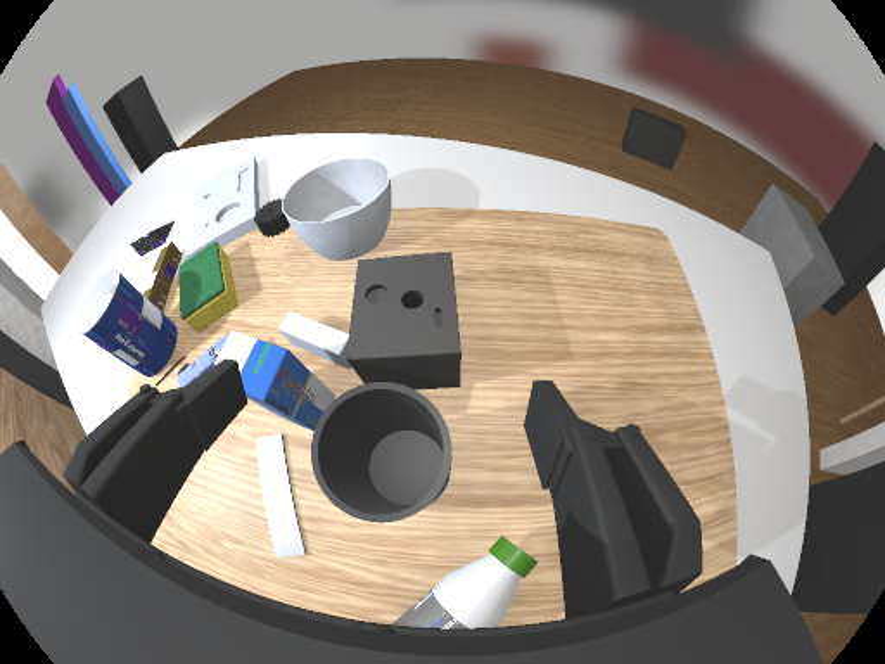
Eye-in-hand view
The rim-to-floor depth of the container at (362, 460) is 9cm.
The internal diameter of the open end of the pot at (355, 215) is 11cm.
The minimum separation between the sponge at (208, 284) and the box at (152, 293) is 5cm.
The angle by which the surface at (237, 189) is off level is 6 deg.
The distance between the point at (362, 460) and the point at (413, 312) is 10cm.
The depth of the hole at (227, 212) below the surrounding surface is 1cm.
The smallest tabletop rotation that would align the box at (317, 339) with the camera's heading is 64 deg.
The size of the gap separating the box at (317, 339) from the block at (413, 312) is 1cm.
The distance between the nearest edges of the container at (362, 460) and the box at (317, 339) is 6cm.
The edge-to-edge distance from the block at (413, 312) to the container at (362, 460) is 3cm.
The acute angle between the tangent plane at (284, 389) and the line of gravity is 0 deg.
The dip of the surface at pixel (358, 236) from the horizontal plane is 80 deg.
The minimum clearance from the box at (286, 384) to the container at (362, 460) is 4cm.
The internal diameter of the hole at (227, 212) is 4cm.
